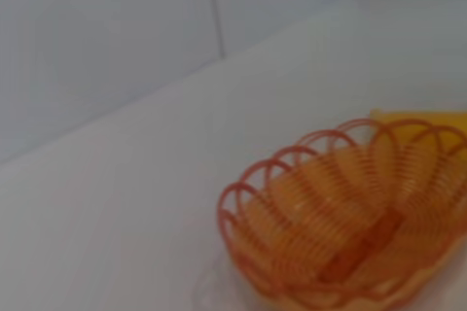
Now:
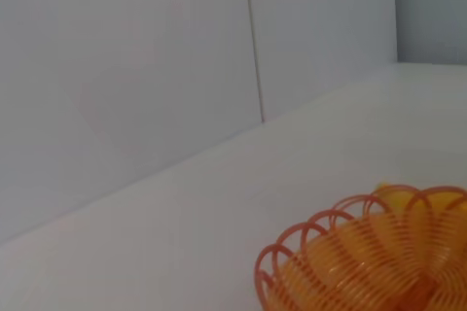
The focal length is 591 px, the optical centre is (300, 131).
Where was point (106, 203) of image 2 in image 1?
[58, 145]
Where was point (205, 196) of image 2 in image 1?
[164, 135]
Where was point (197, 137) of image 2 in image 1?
[153, 74]
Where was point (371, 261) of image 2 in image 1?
[336, 197]
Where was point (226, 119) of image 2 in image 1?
[182, 54]
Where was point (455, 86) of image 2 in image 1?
[418, 16]
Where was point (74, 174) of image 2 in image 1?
[21, 115]
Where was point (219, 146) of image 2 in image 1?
[176, 83]
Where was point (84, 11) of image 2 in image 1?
out of view
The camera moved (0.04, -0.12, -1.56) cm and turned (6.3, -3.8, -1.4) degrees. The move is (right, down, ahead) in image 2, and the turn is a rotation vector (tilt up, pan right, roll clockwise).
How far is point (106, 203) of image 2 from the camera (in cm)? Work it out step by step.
Match in image 1: (58, 145)
Lens distortion: small
Corrected for the turn = (58, 145) rotated by (-6.3, 3.8, 1.4) degrees = (100, 204)
Disparity in x = 100 - 106 = -6 px, too small to triangulate
Estimated depth ≈ 54.6 cm
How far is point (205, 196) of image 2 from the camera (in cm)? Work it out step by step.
Match in image 1: (164, 135)
Lens distortion: small
Corrected for the turn = (164, 135) rotated by (-6.3, 3.8, 1.4) degrees = (203, 197)
Disparity in x = 203 - 205 = -2 px, too small to triangulate
Estimated depth ≈ 53.7 cm
